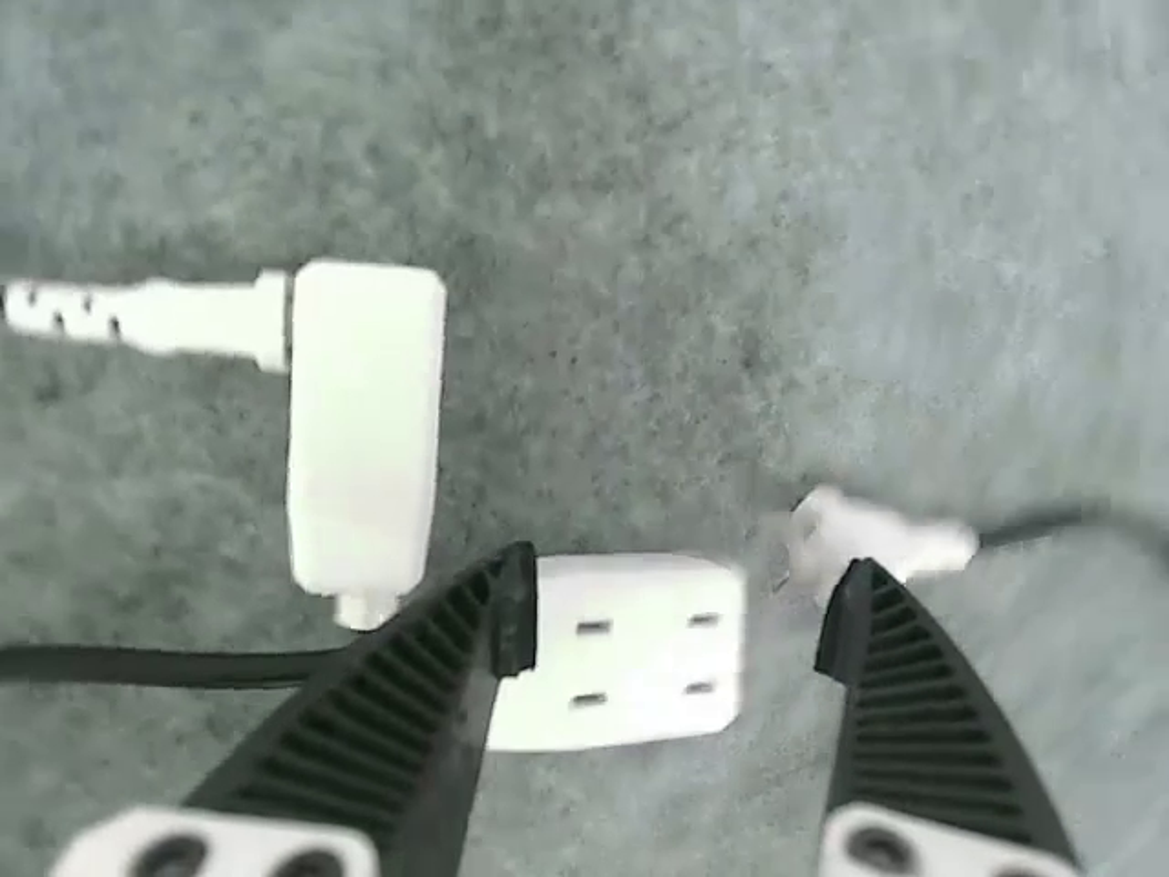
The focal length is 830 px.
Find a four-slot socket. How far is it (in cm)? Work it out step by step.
Position in the image: (632, 660)
Edge pixels: (616, 554), (616, 744)
Apparent size = 744 - 554 = 190 px
Actual size ≈ 3.6 cm
Depth = focal length × actual size / apparent size = 830 × 3.6 / 190 = 15.7 cm
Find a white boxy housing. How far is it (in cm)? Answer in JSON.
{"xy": [368, 432], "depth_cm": 12.9}
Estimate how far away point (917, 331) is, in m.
0.188
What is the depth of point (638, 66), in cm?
16.6
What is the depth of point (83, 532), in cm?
13.7
